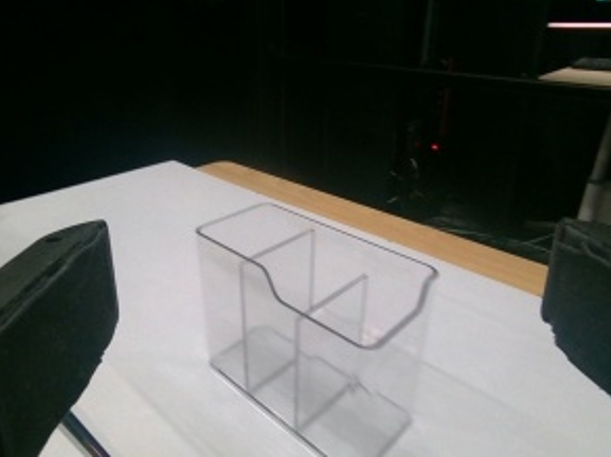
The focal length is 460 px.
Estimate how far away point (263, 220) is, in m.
0.31
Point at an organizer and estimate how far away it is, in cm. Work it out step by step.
Location: (272, 249)
Opposite edges: (287, 426), (322, 224)
Size in pixels = sqrt((322 - 287)**2 + (426 - 224)**2) = 205 px
Physical size ~ 11.8 cm
Distance from the camera = focal length * physical size / size in pixels = 460 * 11.8 / 205 = 26.5 cm
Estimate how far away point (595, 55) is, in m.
1.55
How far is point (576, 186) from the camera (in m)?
1.88
